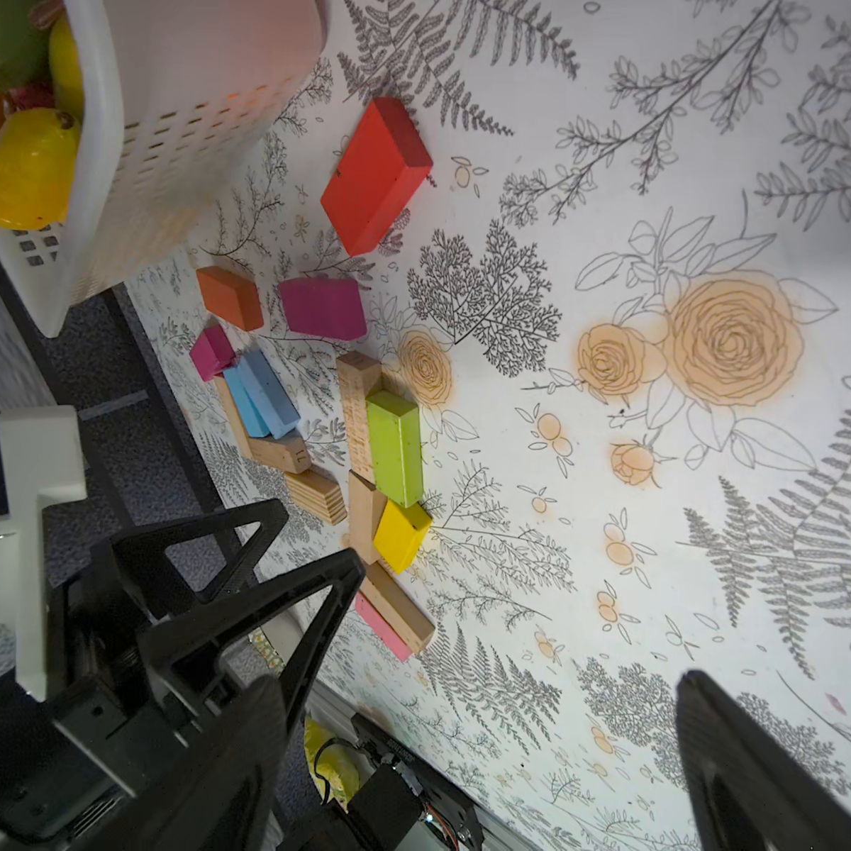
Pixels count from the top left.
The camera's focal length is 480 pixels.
Operator: Determine whether the red block at (385, 164) is narrower than 3.3 in. True or false?
Robot: True.
